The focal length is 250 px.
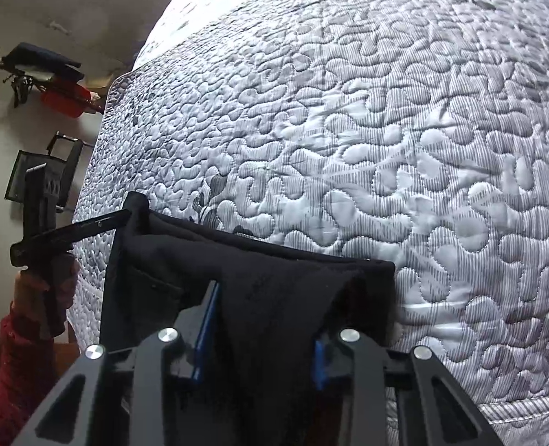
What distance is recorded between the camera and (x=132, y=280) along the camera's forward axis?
0.20 m

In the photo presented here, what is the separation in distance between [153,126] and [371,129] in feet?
1.16

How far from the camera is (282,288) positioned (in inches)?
4.75

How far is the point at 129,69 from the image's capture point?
1791mm

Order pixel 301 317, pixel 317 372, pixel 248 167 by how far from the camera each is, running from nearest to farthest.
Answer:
1. pixel 317 372
2. pixel 301 317
3. pixel 248 167

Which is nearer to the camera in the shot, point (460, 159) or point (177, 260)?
point (460, 159)

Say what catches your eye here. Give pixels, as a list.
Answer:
- black pants (258,286)

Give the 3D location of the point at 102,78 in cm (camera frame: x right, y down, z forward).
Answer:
(-167.5, -146.1, 173.5)

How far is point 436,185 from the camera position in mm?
131

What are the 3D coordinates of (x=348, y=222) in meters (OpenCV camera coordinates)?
(0.049, 0.000, 0.160)

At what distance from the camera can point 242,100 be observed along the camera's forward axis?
0.25m

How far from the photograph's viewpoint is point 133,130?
0.43m

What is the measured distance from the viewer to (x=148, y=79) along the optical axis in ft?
1.66

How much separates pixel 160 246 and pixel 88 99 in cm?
224.7

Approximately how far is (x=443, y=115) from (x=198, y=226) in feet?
0.74

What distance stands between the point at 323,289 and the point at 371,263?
0.147 feet

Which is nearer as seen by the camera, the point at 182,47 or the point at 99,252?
the point at 99,252

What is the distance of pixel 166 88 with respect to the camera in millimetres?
398
